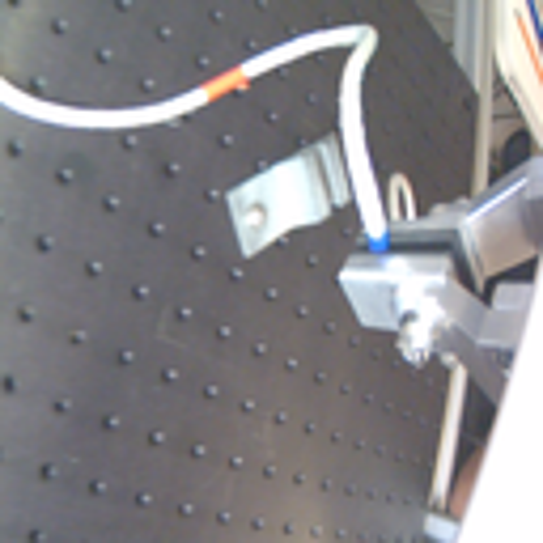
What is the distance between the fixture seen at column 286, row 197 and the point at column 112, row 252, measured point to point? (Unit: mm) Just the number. 100
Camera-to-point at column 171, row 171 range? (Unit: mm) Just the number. 222
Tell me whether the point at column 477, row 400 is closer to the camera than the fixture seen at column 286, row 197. no
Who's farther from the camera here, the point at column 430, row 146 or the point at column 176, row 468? point at column 430, row 146
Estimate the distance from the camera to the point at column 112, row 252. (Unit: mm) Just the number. 203
